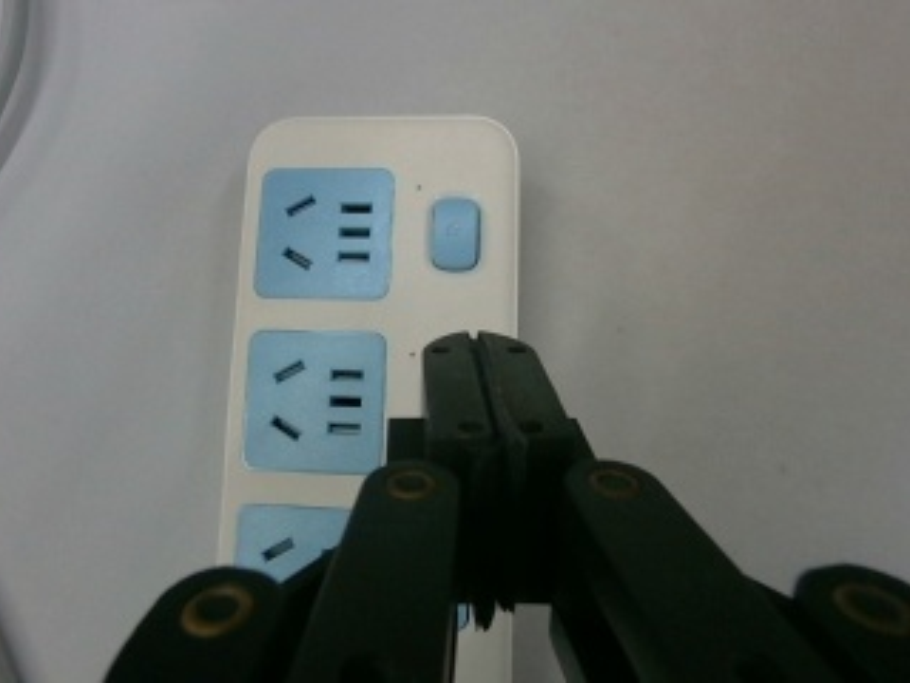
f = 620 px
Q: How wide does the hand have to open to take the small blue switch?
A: 1.1 centimetres.
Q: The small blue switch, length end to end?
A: 1.9 centimetres.
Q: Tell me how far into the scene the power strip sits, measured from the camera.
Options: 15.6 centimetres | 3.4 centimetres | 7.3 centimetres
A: 15.6 centimetres
